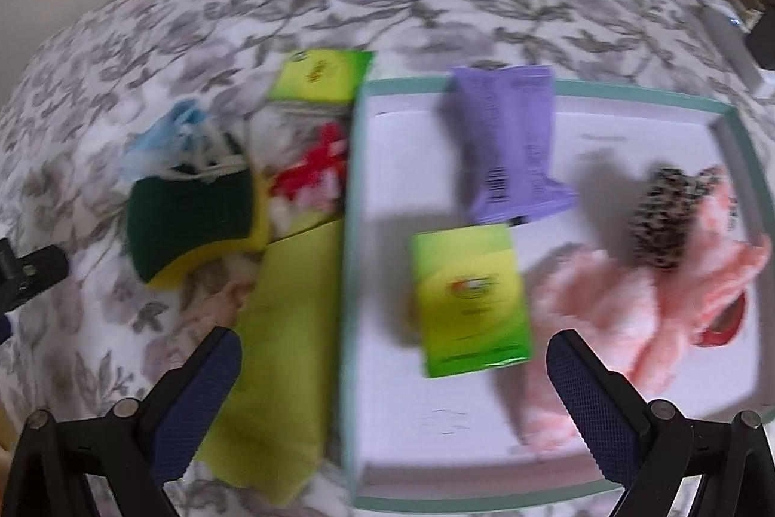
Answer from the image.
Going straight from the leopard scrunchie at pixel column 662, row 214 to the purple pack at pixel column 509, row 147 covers 90 millimeters.
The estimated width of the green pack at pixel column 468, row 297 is 48 millimeters.
